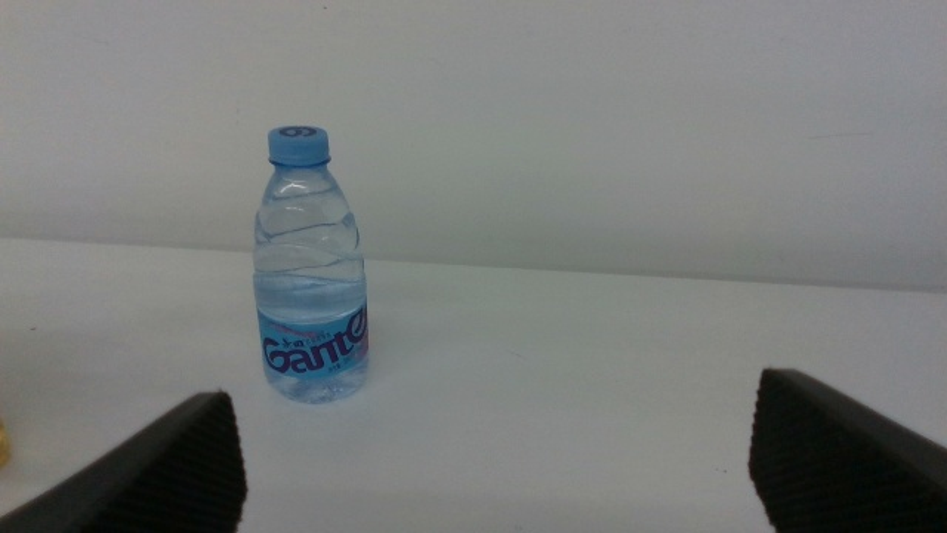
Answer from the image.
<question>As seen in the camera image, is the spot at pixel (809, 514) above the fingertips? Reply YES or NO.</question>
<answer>NO.</answer>
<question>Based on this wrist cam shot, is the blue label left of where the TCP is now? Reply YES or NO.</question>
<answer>YES.</answer>
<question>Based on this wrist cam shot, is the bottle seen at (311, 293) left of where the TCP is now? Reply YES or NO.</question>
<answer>YES.</answer>
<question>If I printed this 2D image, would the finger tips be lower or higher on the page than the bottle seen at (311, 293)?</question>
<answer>Lower.</answer>
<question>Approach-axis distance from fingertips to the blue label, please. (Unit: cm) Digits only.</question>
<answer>26.4</answer>
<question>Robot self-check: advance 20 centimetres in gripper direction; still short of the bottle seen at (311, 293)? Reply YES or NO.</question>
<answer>YES.</answer>
